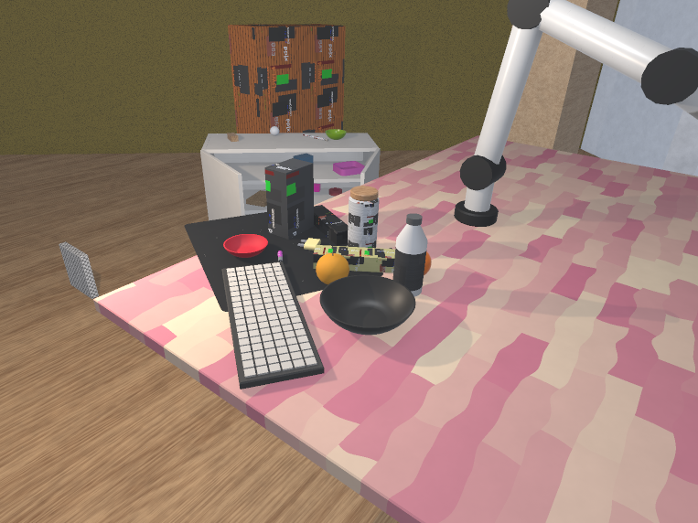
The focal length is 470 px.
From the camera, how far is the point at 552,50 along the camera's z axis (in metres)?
2.276

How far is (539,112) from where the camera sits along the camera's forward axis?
7.918 feet

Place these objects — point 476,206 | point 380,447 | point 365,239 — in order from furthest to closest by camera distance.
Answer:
point 476,206
point 365,239
point 380,447

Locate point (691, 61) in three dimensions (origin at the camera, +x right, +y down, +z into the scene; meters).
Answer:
(0.570, -0.333, 0.777)

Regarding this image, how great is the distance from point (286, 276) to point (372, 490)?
0.500m

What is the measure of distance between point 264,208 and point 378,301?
125.0 cm

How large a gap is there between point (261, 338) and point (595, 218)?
104.8cm

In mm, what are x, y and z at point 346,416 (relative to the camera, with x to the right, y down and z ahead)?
(-4, 220, 667)

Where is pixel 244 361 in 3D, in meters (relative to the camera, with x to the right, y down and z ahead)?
(-0.163, 0.157, 0.737)

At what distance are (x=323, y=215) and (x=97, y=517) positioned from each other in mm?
987

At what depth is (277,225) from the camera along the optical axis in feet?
3.806

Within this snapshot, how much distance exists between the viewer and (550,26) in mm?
979

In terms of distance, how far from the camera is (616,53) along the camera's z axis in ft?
2.881

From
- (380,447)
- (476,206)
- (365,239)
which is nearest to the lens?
(380,447)

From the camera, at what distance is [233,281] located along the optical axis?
0.949 metres

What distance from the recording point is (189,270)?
1.016 metres

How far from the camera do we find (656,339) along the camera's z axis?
33.28 inches

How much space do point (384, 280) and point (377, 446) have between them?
0.362m

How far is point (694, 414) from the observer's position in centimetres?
68.8

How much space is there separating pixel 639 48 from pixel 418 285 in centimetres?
59.3

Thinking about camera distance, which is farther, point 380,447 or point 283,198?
point 283,198

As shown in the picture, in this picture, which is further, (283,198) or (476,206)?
(476,206)
